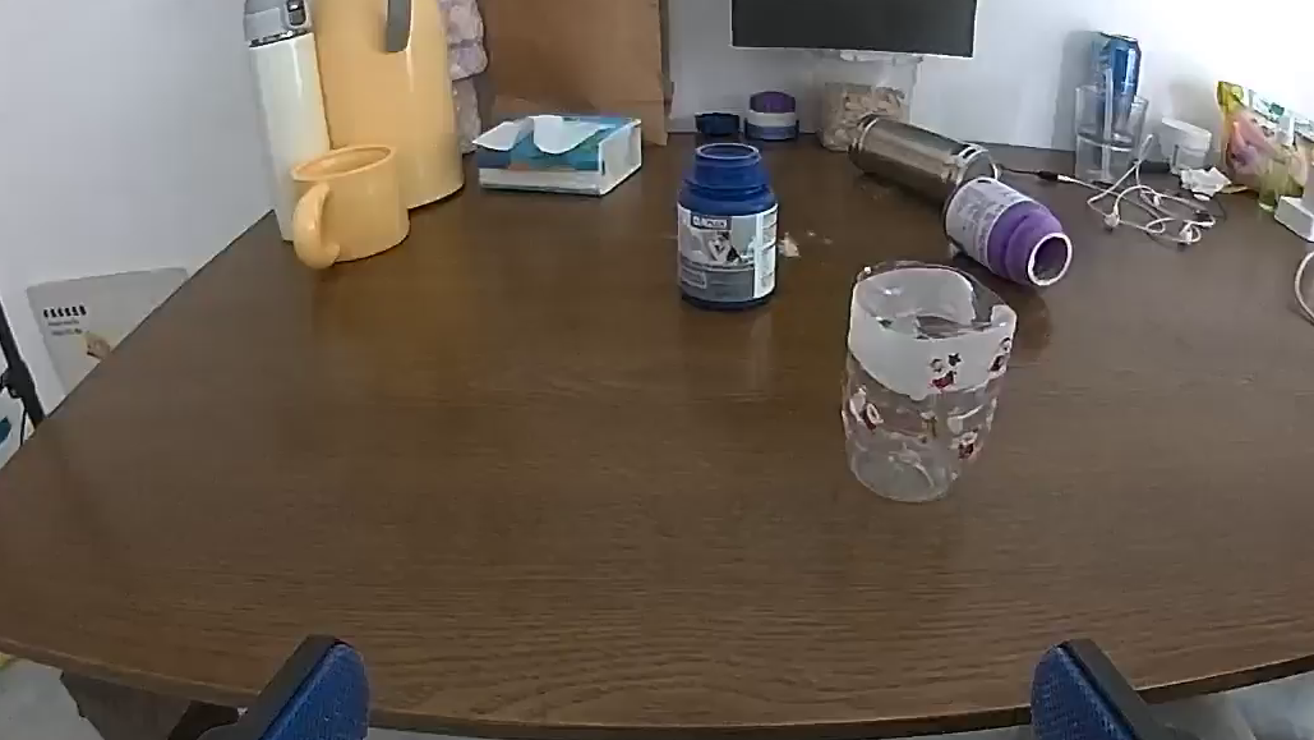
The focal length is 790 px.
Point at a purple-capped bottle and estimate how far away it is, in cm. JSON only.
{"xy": [1009, 229], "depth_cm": 50.6}
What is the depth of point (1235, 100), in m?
0.780
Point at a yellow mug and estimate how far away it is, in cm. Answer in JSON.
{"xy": [346, 205], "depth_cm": 56.4}
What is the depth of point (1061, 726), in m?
0.095
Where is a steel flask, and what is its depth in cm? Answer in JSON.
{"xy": [916, 152], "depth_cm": 66.7}
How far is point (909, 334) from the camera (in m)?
0.295
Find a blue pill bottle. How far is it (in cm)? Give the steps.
Position in the image: (729, 229)
Opposite edges: (727, 142), (727, 308)
Apparent span = 308 - 142 = 166 px
Actual span ≈ 10.4 cm
Distance = focal length · actual span / apparent span = 790 · 10.4 / 166 = 49.5 cm
